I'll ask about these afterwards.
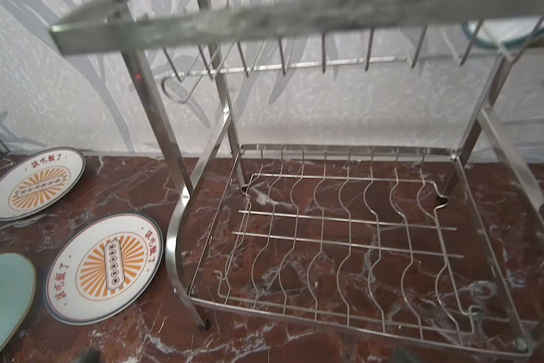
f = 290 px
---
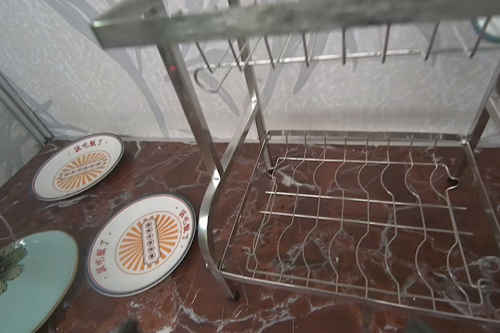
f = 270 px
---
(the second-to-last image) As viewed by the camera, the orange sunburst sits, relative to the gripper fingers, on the left.
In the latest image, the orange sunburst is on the left.
